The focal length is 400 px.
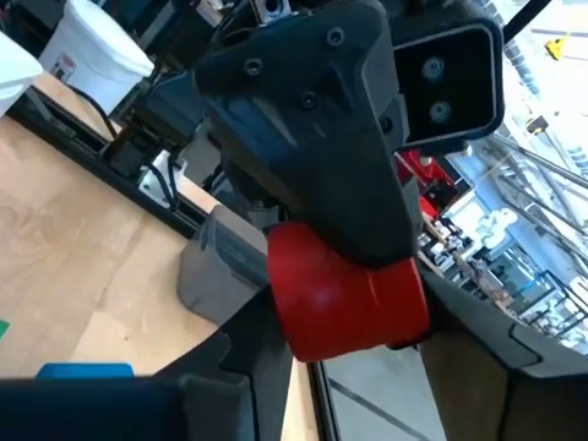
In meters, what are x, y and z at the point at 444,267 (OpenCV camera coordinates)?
(1.410, 0.442, 3.666)

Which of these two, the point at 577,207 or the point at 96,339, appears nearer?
the point at 96,339

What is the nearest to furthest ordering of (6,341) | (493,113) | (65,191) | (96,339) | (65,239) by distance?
(493,113), (6,341), (96,339), (65,239), (65,191)

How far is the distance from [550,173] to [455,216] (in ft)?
3.90

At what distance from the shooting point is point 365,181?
3.49 inches

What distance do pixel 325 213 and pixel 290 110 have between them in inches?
1.53

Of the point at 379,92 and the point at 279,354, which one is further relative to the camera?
the point at 379,92

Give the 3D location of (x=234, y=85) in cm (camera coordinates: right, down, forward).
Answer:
(-1.7, -3.8, 11.2)

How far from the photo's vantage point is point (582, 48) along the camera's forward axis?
12.510 feet

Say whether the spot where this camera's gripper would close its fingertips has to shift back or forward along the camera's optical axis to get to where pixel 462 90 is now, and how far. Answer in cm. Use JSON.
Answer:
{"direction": "forward", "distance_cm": 5.0}

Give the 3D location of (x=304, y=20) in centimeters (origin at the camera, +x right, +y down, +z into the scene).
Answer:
(0.3, -5.5, 10.9)

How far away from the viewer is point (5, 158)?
43.1 centimetres

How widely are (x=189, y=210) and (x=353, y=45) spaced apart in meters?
0.53

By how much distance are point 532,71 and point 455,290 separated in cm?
522.4

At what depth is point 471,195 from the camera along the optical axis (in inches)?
184.80

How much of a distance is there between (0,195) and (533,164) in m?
5.22

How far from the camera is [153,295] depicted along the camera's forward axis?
0.45 meters

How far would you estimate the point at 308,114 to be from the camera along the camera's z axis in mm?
109

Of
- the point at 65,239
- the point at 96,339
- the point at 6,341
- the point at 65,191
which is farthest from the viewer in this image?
the point at 65,191

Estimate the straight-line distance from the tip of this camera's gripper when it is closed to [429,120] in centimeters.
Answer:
9.6

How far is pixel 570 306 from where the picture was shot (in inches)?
169.83

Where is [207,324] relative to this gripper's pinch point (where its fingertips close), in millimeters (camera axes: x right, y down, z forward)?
(-119, 106, 376)

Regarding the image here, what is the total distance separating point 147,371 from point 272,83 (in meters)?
0.34

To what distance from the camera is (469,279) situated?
364.9cm

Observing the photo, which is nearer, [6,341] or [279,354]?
[279,354]

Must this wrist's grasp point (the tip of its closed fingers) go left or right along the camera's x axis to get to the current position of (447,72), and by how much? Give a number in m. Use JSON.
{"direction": "right", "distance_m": 0.046}

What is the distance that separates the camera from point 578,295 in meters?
4.29
